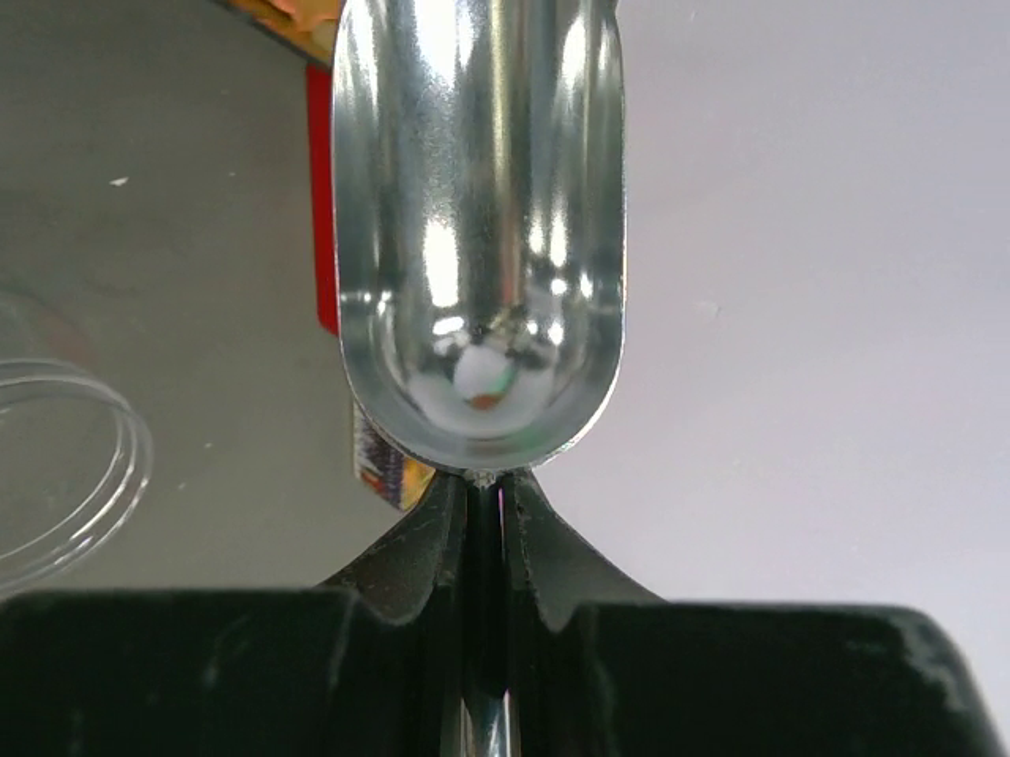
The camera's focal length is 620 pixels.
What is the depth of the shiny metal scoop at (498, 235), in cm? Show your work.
Actual size: about 5.6 cm
Endpoints: (338, 235), (624, 235)
Size in pixels = 624 - 338 = 286 px
Distance = focal length * actual size / size in pixels = 620 * 5.6 / 286 = 12.1 cm
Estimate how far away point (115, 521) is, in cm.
33.9
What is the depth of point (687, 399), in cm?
60.2
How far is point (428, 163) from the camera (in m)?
0.12
